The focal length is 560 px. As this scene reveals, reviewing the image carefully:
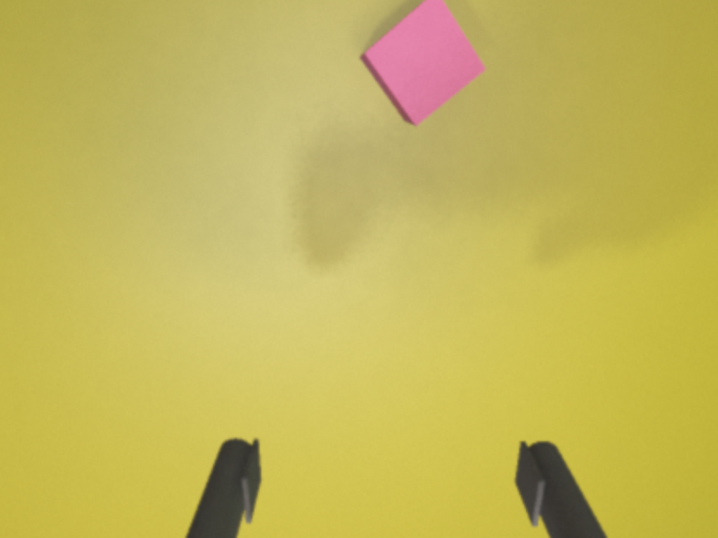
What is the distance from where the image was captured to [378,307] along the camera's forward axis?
0.285m

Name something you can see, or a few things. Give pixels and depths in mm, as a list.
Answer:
- block [423, 61]: 219 mm

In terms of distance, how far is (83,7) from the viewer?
0.776ft

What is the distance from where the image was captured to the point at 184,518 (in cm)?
31.8

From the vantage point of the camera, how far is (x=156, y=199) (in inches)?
10.29

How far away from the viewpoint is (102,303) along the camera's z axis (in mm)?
275

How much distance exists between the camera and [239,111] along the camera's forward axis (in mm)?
252

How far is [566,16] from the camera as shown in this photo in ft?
0.819

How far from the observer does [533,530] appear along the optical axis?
33.7 cm
